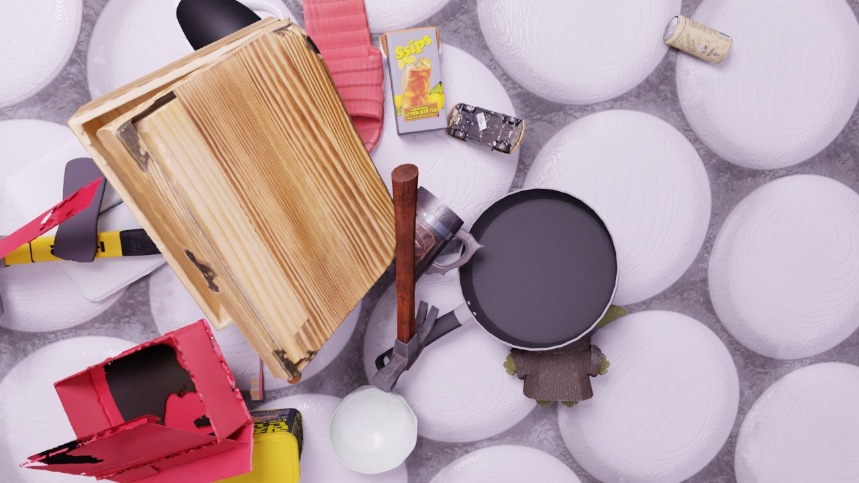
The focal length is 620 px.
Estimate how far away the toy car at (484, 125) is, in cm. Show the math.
Opposite edges: (447, 117), (522, 138)
Actual size ~ 10.0 cm
Size in pixels = sqrt((522 - 447)**2 + (138 - 117)**2) = 78 px
Depth = focal length * actual size / size in pixels = 620 * 10.0 / 78 = 79.5 cm
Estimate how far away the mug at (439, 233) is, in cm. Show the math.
Opposite edges: (419, 186), (418, 278)
Actual size ~ 11.7 cm
Size in pixels = sqrt((419 - 418)**2 + (278 - 186)**2) = 92 px
Depth = focal length * actual size / size in pixels = 620 * 11.7 / 92 = 78.8 cm
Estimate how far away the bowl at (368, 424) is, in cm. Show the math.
Opposite edges: (373, 385), (373, 474)
Actual size ~ 11.9 cm
Size in pixels = 474 - 385 = 89 px
Depth = focal length * actual size / size in pixels = 620 * 11.9 / 89 = 82.9 cm
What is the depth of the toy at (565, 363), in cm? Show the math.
Opposite edges: (504, 366), (626, 311)
Actual size ~ 18.0 cm
Size in pixels = sqrt((626 - 504)**2 + (366 - 311)**2) = 134 px
Depth = focal length * actual size / size in pixels = 620 * 18.0 / 134 = 83.3 cm
